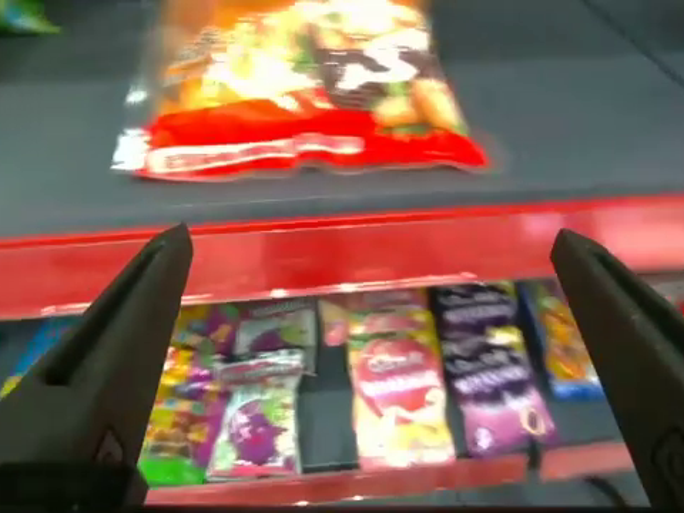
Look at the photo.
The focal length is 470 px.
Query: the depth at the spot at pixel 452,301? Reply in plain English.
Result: The spot at pixel 452,301 is at a depth of 66.5 centimetres.
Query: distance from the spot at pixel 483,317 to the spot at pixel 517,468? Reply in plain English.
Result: distance from the spot at pixel 483,317 to the spot at pixel 517,468 is roughly 19.2 centimetres
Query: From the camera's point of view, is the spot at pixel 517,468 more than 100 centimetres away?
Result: Nope
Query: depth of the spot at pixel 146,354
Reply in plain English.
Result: The spot at pixel 146,354 appears at a camera distance of 9.8 centimetres.
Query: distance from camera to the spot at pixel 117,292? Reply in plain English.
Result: Seen from the camera, the spot at pixel 117,292 lies at a depth of 10.0 centimetres.
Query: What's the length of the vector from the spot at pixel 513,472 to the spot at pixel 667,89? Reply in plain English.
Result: The spot at pixel 667,89 lies at a distance from the spot at pixel 513,472 of about 44.7 centimetres.
